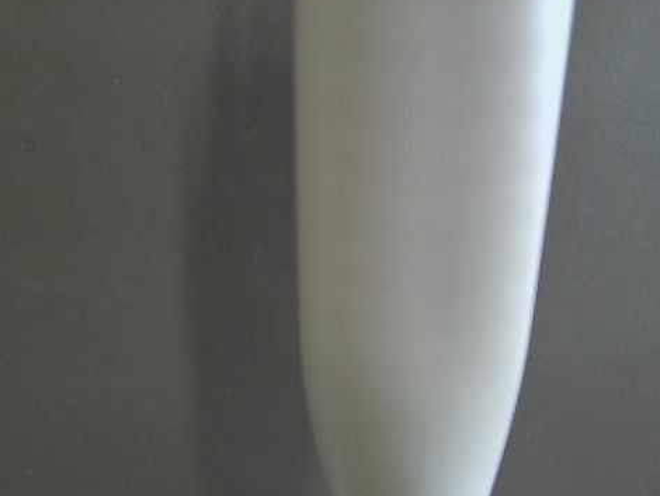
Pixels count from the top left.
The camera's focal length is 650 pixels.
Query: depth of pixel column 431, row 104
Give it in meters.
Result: Roughly 0.136 m
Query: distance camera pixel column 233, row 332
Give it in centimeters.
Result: Roughly 22.7 cm
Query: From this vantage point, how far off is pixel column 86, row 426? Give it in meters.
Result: Roughly 0.229 m
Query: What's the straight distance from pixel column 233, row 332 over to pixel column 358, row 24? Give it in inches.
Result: Roughly 4.9 in
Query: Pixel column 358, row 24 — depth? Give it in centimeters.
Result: Roughly 13.9 cm
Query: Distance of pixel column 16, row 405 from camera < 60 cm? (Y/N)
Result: Y
